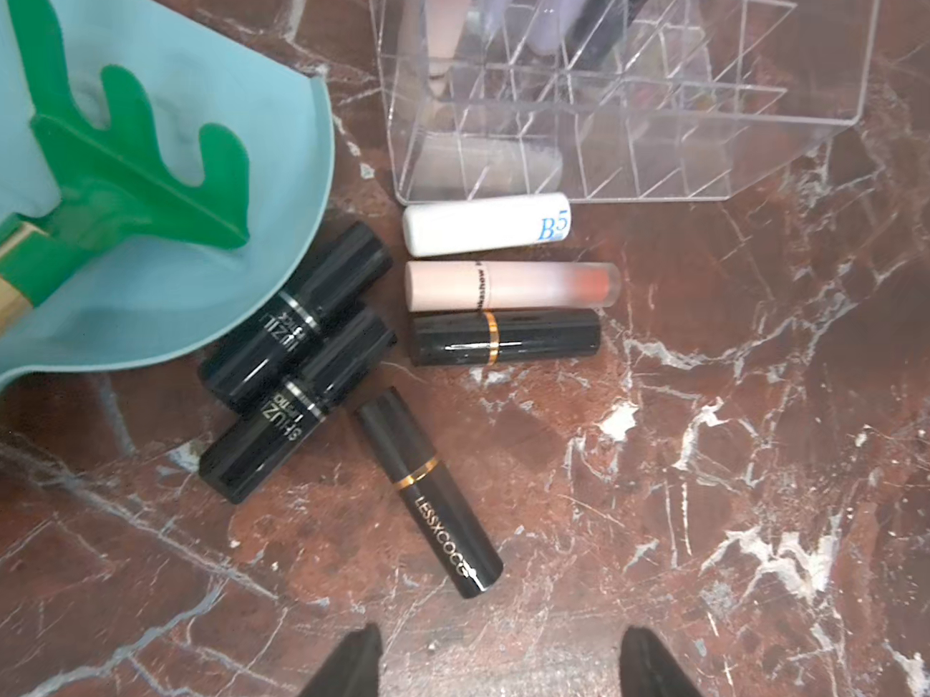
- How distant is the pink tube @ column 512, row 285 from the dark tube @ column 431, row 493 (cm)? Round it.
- Estimated: 8 cm.
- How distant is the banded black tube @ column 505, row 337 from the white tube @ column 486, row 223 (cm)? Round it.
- Estimated: 4 cm.
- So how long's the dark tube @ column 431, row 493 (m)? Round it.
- 0.08 m, roughly.
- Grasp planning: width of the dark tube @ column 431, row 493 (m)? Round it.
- About 0.02 m.
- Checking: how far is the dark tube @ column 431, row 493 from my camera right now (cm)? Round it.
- About 18 cm from the camera.
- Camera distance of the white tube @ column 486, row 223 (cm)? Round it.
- Estimated at 19 cm.
